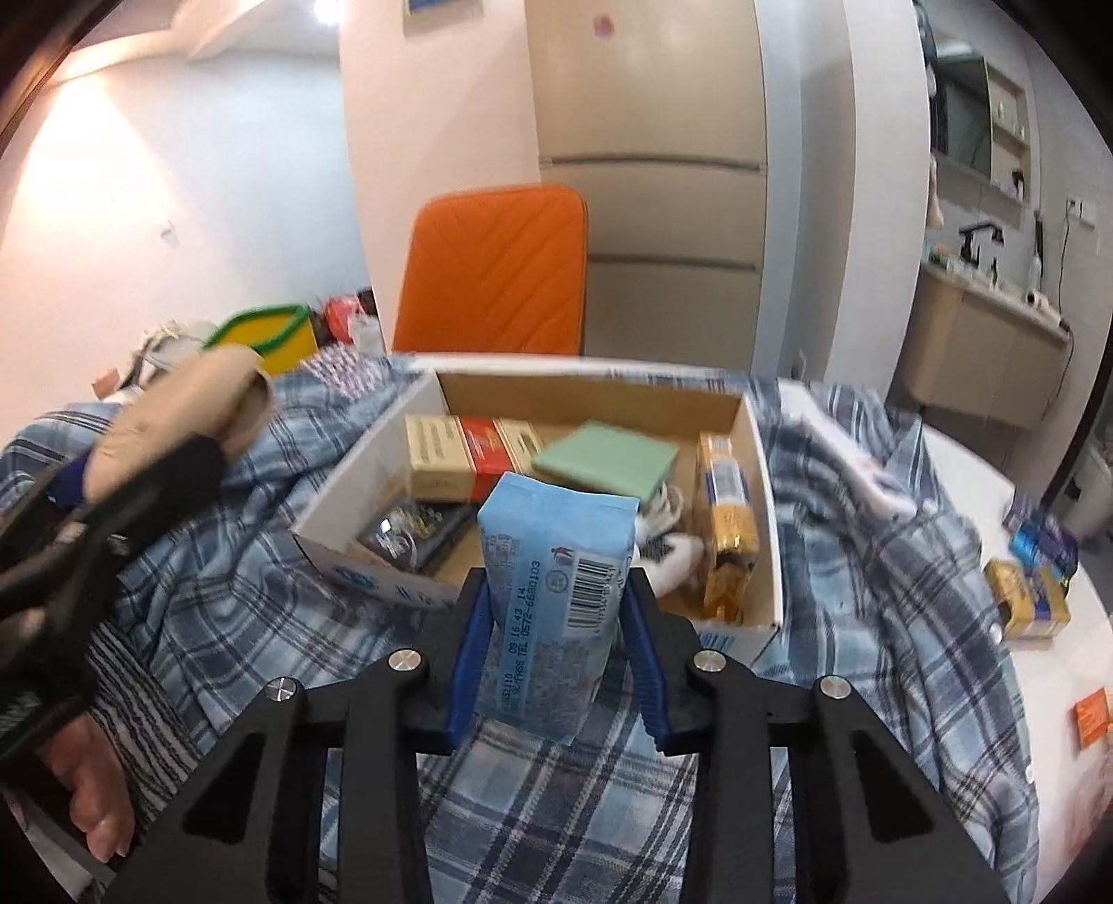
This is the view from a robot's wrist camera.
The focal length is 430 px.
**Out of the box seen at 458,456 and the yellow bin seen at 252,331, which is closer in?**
the box

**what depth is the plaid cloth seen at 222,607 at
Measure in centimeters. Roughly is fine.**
19 cm

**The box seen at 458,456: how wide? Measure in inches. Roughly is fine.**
3 in

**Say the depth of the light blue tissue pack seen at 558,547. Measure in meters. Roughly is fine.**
0.10 m

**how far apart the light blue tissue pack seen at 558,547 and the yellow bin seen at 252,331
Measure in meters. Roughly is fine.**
0.52 m

